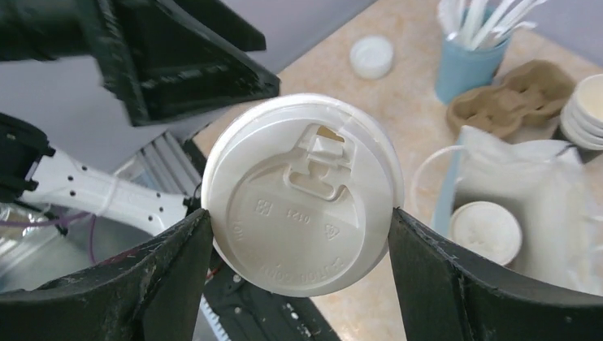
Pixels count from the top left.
How far does the camera sit from point [353, 268] in cm?
14.6 cm

How far is point [336, 266] from point [227, 301] in cm?
52.1 cm

I want to know how far point [409, 73] is from point [370, 126]. Answer in cm.
67.1 cm

Is point [409, 73] or is point [89, 304] the farther one from the camera?
point [409, 73]

Looking at this photo, is point [370, 126] or point [227, 301] farther from where the picture was taken?
point [227, 301]

need distance point [353, 268] to point [89, 304]
Answer in cm.
10.3 cm

Depth to point [412, 243], please. Answer in cm.
11.4 cm

From where this photo was taken, how far away is point [336, 266] in cm?
14.7 cm

